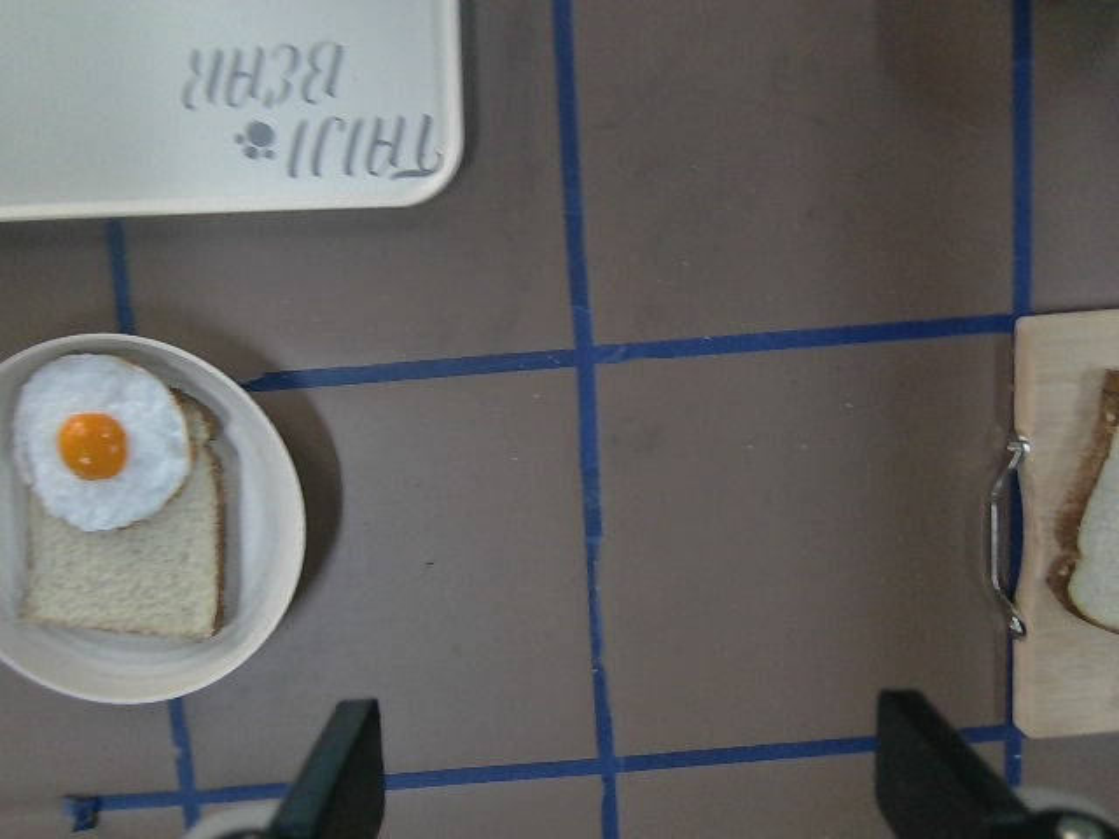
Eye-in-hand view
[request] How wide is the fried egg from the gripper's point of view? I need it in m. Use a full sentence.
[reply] Edge to edge, the fried egg spans 0.082 m.
